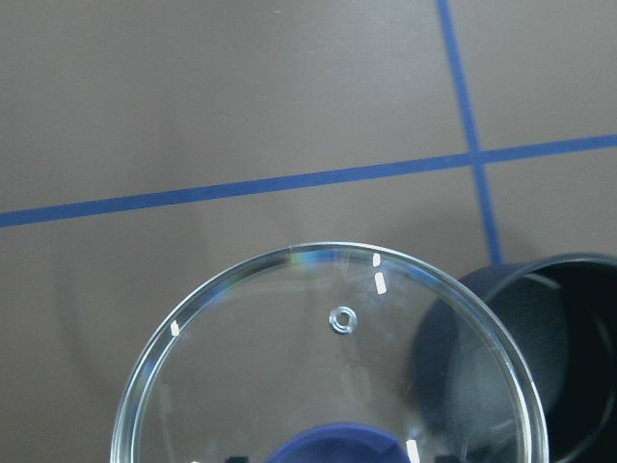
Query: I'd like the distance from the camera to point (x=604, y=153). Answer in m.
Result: 0.349 m.
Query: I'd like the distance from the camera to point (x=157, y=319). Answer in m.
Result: 0.322 m.
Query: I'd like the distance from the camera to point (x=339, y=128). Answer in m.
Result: 0.339 m.
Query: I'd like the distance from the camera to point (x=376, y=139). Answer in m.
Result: 0.340 m.
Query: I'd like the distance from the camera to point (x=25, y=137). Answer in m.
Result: 0.325 m.
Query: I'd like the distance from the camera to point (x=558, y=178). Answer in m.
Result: 0.346 m.
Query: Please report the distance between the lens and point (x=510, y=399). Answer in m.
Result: 0.201 m.
